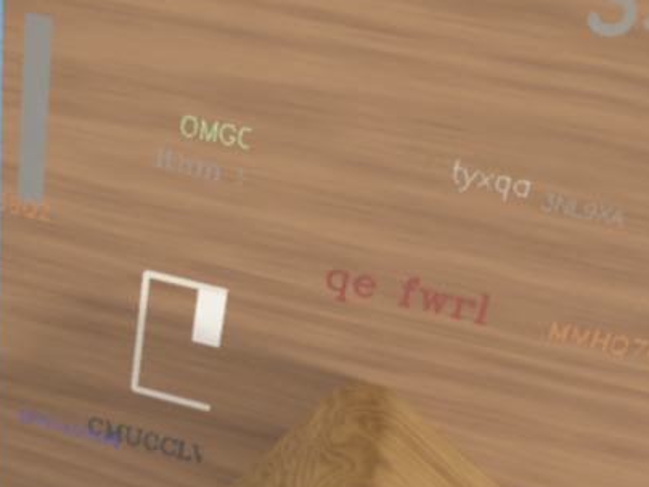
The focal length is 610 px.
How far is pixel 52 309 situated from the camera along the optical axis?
8.96 inches

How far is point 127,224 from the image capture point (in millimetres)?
214

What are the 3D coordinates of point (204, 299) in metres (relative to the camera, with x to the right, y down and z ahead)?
(-0.043, 0.020, 0.216)

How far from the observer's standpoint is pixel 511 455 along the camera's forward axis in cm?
21.2

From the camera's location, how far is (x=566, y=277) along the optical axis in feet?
0.636

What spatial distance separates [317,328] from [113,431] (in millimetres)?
95

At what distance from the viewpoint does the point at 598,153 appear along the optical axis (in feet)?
0.601

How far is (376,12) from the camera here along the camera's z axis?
183mm

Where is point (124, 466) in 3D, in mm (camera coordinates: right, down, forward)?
(-79, 89, 240)

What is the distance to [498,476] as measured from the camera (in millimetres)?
215

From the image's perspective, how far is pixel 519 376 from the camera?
0.672ft

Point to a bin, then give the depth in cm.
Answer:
(391,479), 16.8 cm
